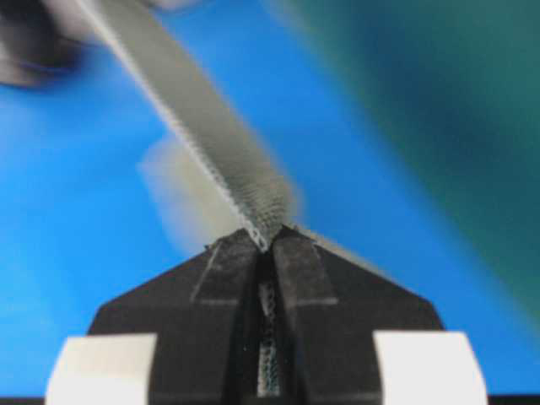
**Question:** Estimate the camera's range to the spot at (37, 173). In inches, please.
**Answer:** about 27.3 in

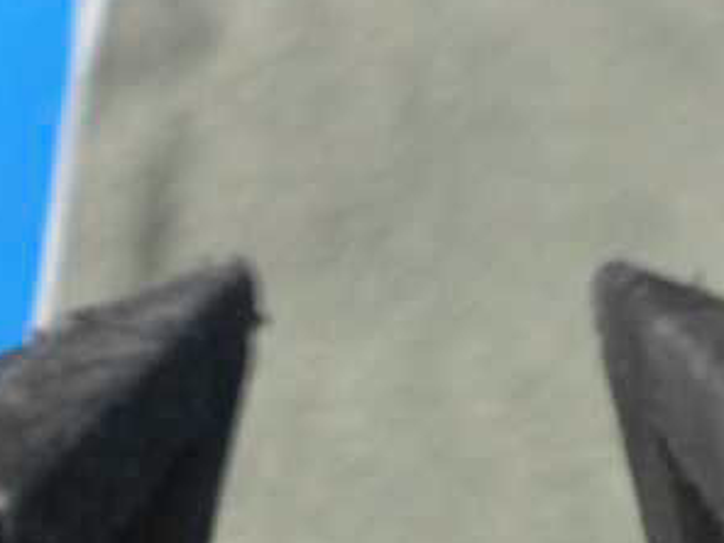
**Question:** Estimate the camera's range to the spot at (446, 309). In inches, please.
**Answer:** about 15.8 in

